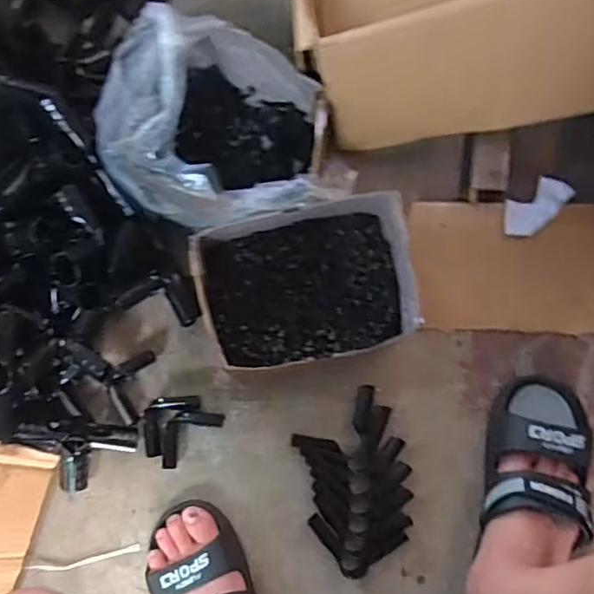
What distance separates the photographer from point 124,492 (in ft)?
2.069

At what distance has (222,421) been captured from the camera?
25.78 inches

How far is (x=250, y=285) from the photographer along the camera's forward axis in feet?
2.102

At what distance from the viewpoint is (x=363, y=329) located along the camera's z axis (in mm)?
645

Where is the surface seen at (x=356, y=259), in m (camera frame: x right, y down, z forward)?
(0.061, -0.034, 0.659)

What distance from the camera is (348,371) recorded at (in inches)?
26.42

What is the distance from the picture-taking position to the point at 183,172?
0.569 metres

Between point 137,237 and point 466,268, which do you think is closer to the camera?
point 137,237

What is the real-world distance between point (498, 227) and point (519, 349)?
13.9cm

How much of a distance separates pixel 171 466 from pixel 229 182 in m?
0.332

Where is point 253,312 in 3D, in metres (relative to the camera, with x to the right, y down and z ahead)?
(-0.048, 0.020, 0.640)

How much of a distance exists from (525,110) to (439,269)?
0.572ft

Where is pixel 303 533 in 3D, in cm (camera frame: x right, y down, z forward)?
(0.9, 26.7, 63.2)

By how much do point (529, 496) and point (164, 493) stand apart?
0.388m

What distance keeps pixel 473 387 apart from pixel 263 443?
25.0cm

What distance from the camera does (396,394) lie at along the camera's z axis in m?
0.669

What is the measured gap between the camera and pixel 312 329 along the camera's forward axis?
2.110ft

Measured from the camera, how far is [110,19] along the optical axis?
2.370 ft

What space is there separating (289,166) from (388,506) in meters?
0.396
